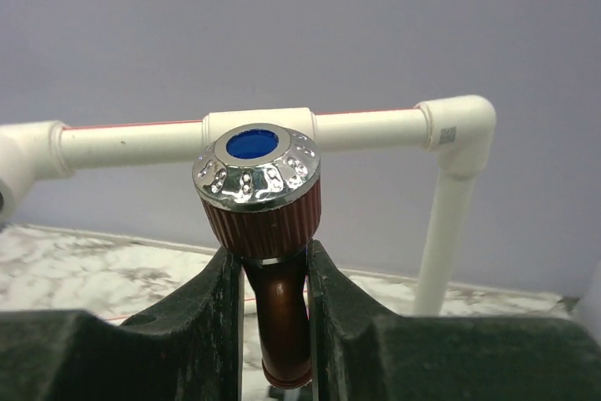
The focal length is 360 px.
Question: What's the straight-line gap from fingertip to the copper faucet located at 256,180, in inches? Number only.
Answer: 2

